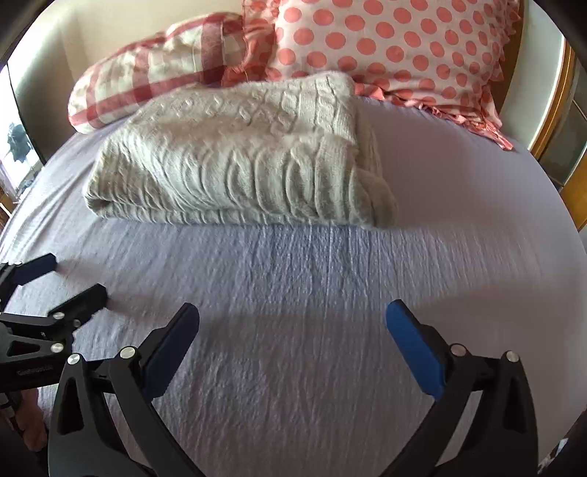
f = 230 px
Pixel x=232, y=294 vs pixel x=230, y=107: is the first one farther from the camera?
no
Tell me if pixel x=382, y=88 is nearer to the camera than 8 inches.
no
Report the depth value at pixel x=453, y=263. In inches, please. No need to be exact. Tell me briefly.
Approximately 5 inches.
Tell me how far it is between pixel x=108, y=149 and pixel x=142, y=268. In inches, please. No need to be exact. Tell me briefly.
Around 4 inches, point to point.
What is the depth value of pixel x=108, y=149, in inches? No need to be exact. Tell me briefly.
It's about 5 inches away.
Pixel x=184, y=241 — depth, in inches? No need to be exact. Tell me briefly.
Estimated at 5 inches.
